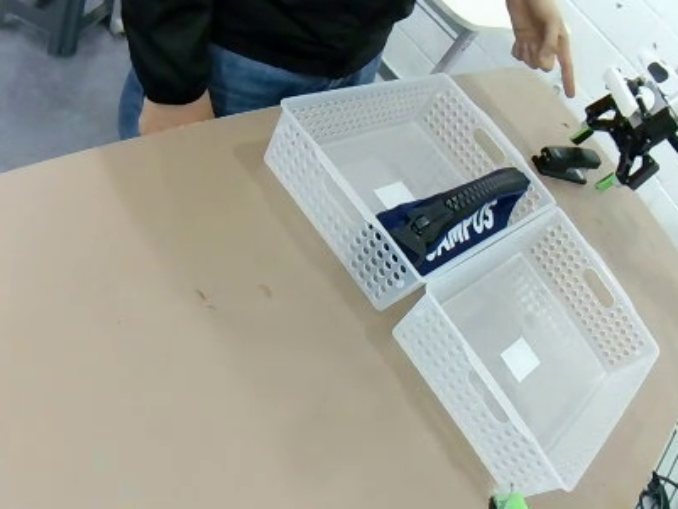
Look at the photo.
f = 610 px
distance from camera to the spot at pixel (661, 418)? Around 712 millimeters.
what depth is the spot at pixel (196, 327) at It's roughly 459 millimeters from the lens.
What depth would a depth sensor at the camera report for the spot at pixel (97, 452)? 368 millimeters or so.
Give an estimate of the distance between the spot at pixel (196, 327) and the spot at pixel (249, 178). Close to 174 millimeters.
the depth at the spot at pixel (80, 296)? Close to 424 millimeters.
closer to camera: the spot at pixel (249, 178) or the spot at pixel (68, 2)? I'd say the spot at pixel (249, 178).
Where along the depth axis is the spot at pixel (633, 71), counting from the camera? Depth: 1816 millimeters.
